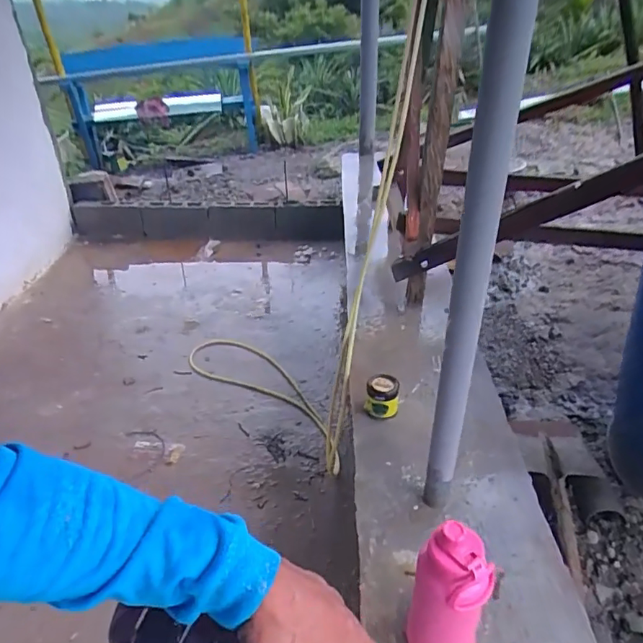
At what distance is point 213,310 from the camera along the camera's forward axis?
8.558 ft

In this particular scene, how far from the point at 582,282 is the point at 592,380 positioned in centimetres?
69.0

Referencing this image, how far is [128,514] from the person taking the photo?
332 mm

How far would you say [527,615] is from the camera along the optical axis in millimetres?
824

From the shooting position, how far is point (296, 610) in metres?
0.341

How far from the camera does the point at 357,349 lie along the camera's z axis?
4.713 feet

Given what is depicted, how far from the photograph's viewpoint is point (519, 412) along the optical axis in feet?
5.331

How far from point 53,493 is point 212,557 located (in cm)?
10.5

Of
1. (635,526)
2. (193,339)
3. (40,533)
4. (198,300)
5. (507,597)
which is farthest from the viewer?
(198,300)

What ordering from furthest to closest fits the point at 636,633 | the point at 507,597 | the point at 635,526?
the point at 635,526, the point at 636,633, the point at 507,597

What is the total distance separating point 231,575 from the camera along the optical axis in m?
0.329

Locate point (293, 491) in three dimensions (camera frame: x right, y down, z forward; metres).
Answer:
(-0.088, 0.529, 1.606)

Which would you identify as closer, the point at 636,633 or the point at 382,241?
the point at 636,633

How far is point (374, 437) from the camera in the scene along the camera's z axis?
3.726ft

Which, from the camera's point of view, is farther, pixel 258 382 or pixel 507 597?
pixel 258 382

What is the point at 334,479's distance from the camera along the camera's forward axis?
1.616m

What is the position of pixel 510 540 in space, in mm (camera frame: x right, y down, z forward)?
(336, 391, 923)

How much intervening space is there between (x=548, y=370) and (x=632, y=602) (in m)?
0.774

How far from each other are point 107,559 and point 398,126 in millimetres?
1304

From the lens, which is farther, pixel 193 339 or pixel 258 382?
pixel 193 339

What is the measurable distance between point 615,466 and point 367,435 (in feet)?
2.273

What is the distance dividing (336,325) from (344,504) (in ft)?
3.069

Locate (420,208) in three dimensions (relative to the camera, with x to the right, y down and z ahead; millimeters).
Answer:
(260, -296, 1361)
